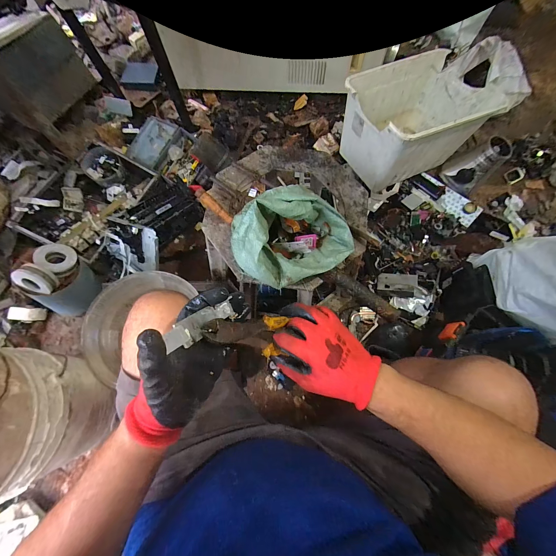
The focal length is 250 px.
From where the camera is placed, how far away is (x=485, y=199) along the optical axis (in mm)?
1015

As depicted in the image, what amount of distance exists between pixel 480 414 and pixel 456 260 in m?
0.75

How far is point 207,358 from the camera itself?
303 mm

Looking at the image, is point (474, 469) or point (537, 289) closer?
point (474, 469)

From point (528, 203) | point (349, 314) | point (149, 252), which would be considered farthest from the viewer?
point (528, 203)

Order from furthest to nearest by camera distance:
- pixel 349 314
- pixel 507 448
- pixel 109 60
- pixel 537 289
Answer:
pixel 109 60
pixel 349 314
pixel 537 289
pixel 507 448

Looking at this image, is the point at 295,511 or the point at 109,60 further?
the point at 109,60

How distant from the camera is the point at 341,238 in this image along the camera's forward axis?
0.55 m

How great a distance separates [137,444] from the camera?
0.25 metres

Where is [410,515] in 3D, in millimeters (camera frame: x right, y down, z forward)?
(168, 301, 322)

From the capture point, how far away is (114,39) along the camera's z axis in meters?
1.28

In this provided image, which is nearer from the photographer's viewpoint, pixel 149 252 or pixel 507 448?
pixel 507 448

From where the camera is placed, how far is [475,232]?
980mm

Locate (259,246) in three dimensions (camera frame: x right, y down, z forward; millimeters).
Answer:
(-32, -55, 444)

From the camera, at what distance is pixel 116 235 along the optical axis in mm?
804

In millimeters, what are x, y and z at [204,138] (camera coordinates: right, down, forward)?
(-259, -491, 895)

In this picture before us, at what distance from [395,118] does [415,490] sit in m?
1.16

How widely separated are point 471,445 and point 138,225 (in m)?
0.89

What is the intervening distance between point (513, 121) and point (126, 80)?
1.77 m

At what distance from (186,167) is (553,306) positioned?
47.21 inches

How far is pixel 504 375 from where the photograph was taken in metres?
0.35

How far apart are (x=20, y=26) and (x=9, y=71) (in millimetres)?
176

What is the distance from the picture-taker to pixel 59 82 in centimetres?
108.7
